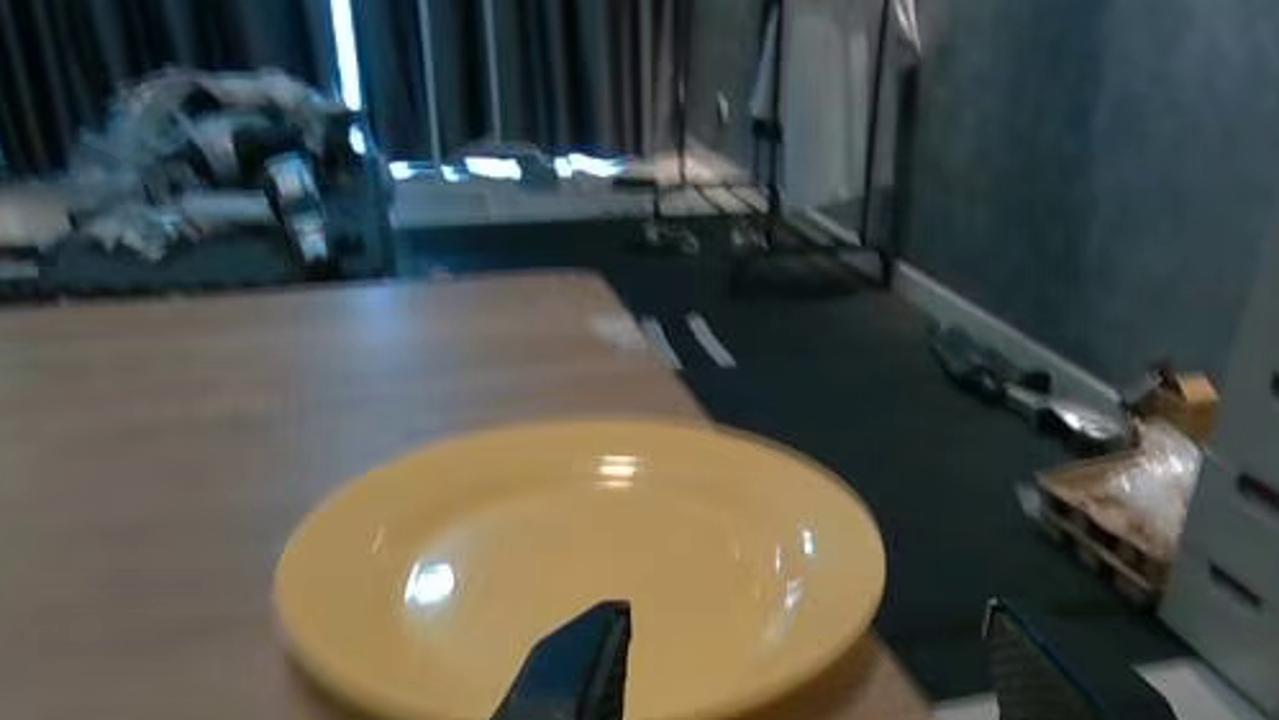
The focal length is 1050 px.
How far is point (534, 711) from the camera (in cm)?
8.3
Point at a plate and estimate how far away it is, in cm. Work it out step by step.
Pixel: (580, 570)
Edge pixels: (275, 581), (885, 581)
Apparent span = 885 - 275 = 610 px
Physical span ≈ 21.4 cm
Depth = focal length · physical span / apparent span = 1050 · 21.4 / 610 = 36.8 cm
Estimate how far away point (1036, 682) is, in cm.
8.7
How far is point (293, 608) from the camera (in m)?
0.353
